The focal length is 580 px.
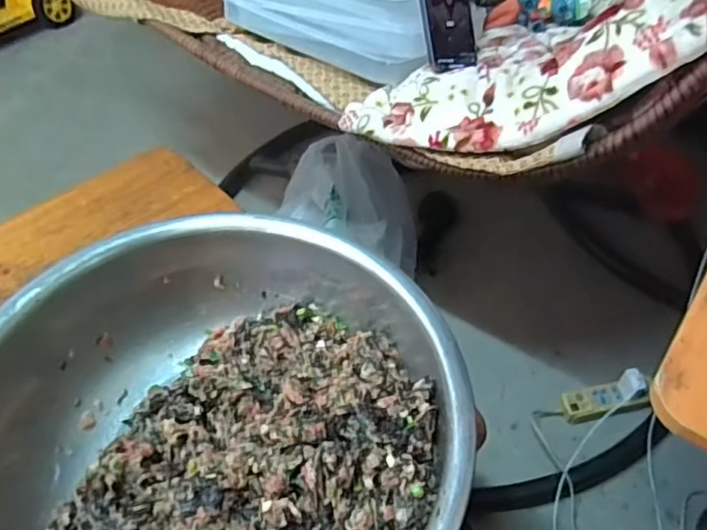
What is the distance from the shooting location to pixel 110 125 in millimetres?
1812

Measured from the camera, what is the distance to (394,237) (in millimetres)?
1263

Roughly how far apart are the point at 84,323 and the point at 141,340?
0.184ft

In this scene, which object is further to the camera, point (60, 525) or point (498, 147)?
point (498, 147)

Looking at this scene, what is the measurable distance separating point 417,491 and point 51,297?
13.36 inches

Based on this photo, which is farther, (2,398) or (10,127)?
(10,127)

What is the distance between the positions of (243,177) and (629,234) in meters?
0.995

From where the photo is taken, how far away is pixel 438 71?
787 mm

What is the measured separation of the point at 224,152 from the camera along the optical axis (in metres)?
1.818

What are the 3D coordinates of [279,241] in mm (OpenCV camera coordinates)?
(-67, -21, 550)

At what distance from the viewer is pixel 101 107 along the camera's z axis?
1859 millimetres

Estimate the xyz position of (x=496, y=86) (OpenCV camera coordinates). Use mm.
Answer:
(178, -220, 720)

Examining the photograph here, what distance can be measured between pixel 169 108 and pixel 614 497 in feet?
5.157

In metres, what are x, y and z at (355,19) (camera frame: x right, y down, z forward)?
(0.006, -0.339, 0.833)

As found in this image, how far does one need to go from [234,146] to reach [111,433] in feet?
4.480

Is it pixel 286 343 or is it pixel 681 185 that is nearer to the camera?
pixel 286 343

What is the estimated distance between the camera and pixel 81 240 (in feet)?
2.277

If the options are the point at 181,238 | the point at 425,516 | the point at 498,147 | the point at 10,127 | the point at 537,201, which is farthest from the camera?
the point at 10,127

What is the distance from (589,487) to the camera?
3.255 ft

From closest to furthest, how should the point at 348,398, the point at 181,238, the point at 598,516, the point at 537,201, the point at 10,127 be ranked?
the point at 348,398
the point at 181,238
the point at 598,516
the point at 537,201
the point at 10,127

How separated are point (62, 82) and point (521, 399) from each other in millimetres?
1673

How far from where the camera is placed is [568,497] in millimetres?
952

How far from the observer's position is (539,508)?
0.953m
